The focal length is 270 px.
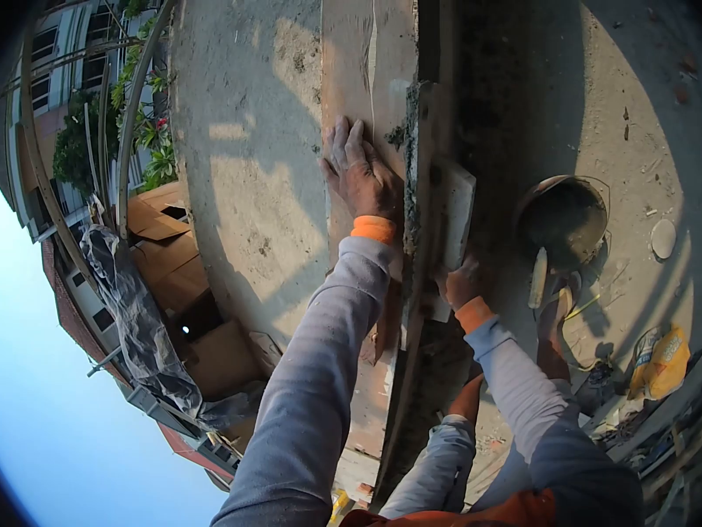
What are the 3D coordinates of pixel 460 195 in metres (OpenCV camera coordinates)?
(0.147, -0.092, 0.336)

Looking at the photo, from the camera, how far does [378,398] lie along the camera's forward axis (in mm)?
626

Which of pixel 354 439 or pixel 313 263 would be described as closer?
pixel 313 263

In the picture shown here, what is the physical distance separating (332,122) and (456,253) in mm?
267

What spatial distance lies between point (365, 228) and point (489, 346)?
258mm

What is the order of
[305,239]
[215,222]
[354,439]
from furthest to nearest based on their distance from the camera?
[354,439] > [215,222] > [305,239]

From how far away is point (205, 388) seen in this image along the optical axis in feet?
2.939

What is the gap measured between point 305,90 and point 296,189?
0.694ft

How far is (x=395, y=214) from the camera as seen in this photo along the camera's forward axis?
0.339m

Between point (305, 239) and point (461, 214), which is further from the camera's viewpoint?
point (305, 239)

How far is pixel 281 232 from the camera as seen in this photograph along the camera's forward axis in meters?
0.635

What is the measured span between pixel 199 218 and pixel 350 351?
0.794 meters

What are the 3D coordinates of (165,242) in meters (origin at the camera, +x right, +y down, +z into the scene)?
(-1.221, -0.135, 1.462)

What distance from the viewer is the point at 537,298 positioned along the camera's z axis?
495mm

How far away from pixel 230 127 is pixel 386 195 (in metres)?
0.485

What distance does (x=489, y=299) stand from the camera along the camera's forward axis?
0.769m

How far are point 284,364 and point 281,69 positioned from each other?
0.519 meters

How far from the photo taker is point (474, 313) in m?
0.391

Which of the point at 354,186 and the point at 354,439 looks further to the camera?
the point at 354,439

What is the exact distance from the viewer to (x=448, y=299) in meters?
0.408

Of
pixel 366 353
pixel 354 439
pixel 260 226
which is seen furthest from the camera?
pixel 354 439

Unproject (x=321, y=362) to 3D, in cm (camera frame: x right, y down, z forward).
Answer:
(-3.1, 10.0, 26.1)

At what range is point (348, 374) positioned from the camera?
276mm
